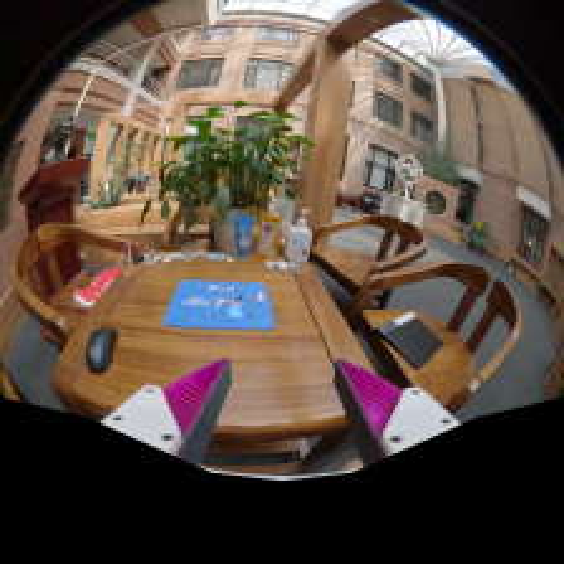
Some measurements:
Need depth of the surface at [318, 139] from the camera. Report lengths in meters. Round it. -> The depth is 1.5 m.
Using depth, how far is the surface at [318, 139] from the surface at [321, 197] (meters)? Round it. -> Straight line: 0.5 m.
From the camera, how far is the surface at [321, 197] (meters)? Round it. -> 1.8 m.
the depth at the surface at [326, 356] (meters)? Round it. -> The surface at [326, 356] sits about 0.4 m away.
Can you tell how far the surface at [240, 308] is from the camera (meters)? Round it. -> Looks like 0.5 m.
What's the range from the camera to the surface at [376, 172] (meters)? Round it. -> Somewhere near 6.2 m.
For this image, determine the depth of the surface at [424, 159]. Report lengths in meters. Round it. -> 5.5 m.
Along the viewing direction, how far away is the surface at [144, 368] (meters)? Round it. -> The surface at [144, 368] sits about 0.3 m away.
